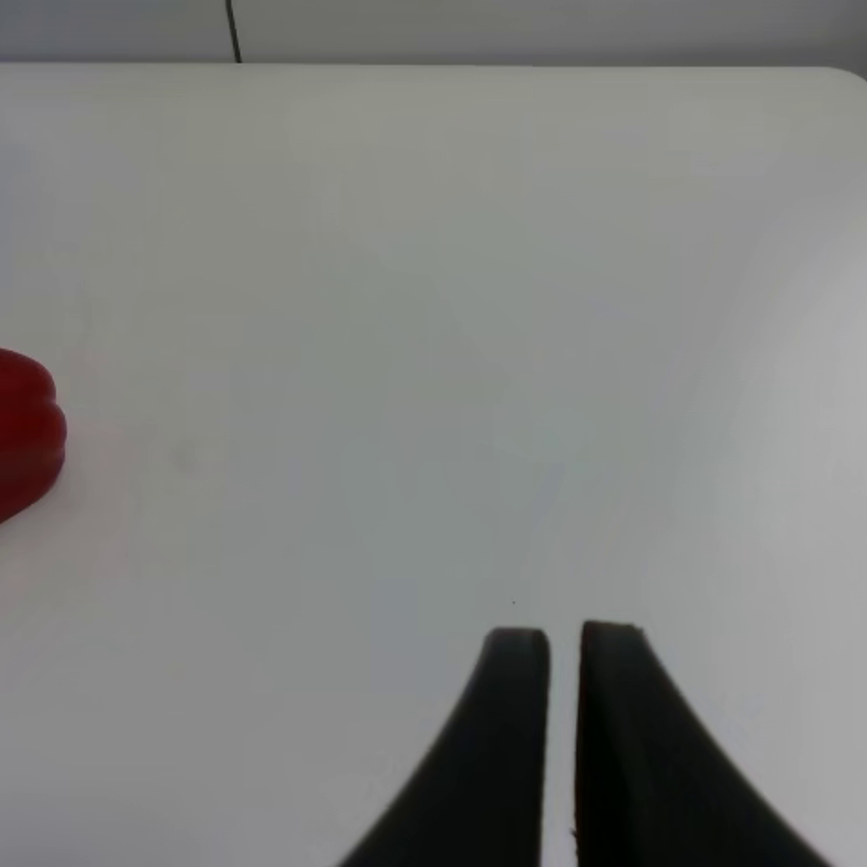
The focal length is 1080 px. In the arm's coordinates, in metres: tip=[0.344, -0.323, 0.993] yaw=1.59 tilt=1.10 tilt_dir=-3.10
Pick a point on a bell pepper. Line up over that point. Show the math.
Bell pepper: pixel (9, 419)
Going straight down, the gripper lands: below the image
Offset right in the image ≈ -0.218 m
Offset up in the image ≈ 0.235 m
Image right, in the arm's axes = (cos(yaw), sin(yaw)) = (cos(1.59), sin(1.59)) = (-0.019, 1.000)
Image up, in the arm's axes = (-sin(yaw), cos(yaw)) = (-1.000, -0.019)
Move = offset right × image right + offset up × image up = -0.218 × (-0.019, 1.000) + 0.235 × (-1.000, -0.019) = (-0.231, -0.222) m
Goal = tip + move = (0.344, -0.323) + (-0.231, -0.222) = (0.113, -0.545) m
Distance to move = √((-0.231)² + (-0.222)²) = 0.320 m
Lined up before the move (within 0.02 m)? 0.320 ≥ 0.02, so no
